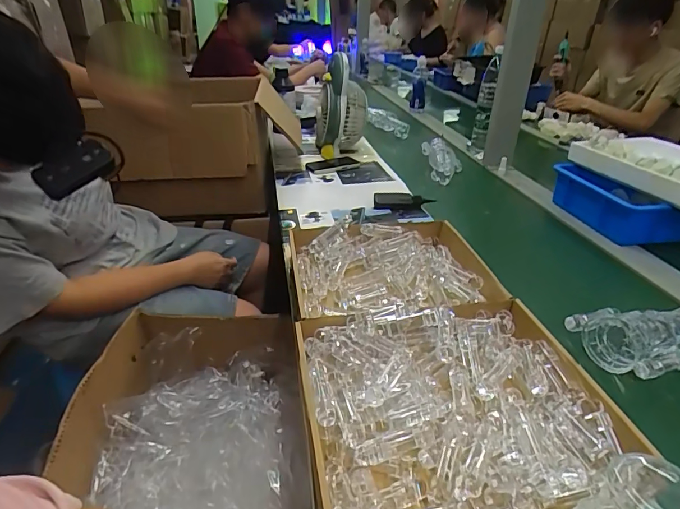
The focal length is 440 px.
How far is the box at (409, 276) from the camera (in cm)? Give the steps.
Opposite edges: (297, 300), (497, 282)
True span ≈ 33.1 cm
Span in the image = sqrt((497 - 297)^2 + (300 - 282)^2) = 201 px
Distance from the camera = focal length * true span / span in the image = 440 * 33.1 / 201 = 72.5 cm
